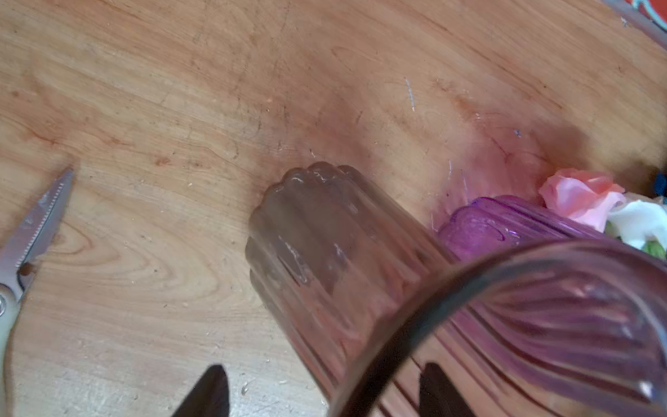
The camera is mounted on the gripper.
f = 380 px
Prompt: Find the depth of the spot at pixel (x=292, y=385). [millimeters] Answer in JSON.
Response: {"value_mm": 297}

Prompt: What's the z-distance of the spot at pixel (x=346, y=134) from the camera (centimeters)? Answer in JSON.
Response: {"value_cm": 27.9}

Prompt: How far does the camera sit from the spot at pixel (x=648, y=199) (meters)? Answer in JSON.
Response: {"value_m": 0.336}

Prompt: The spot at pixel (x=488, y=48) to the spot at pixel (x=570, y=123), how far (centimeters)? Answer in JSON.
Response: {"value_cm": 10.0}

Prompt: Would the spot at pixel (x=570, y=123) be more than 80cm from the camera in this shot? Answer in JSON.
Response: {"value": false}

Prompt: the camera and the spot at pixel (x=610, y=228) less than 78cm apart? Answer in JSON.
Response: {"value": true}

